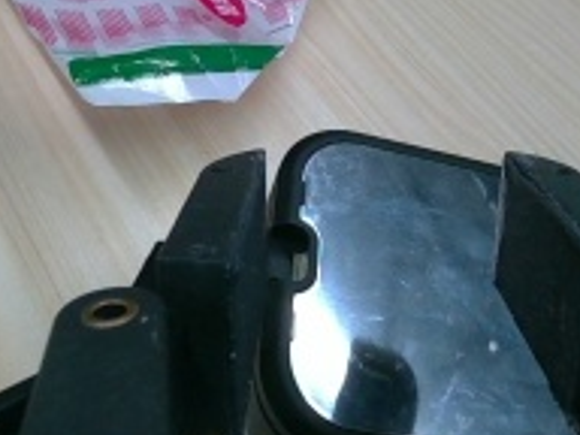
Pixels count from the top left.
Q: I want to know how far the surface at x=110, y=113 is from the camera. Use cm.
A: It's about 24.7 centimetres away.
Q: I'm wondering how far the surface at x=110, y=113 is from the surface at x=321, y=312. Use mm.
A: About 151 millimetres, straight-line.
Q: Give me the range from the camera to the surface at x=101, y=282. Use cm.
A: Approximately 21.0 centimetres.
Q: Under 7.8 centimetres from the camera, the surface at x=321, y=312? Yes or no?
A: No
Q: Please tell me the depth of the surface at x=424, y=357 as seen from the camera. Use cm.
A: Close to 13.2 centimetres.
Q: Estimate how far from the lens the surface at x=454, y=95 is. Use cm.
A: It's 30.4 centimetres away.
